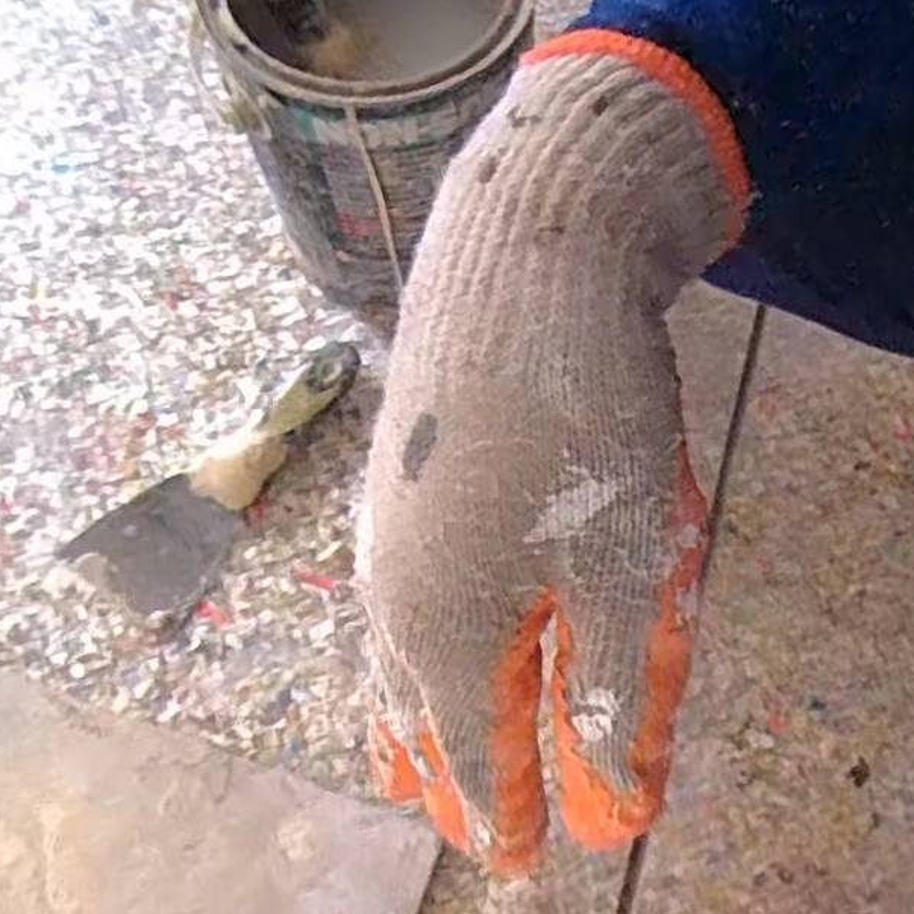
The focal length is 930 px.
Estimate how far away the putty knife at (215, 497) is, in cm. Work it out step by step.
Edge pixels: (78, 576), (360, 357)
Real size across the view: about 20.5 cm
Apparent size = sqrt((360 - 78)^2 + (576 - 357)^2) = 357 px
Depth = focal length * real size / apparent size = 930 * 20.5 / 357 = 53.4 cm
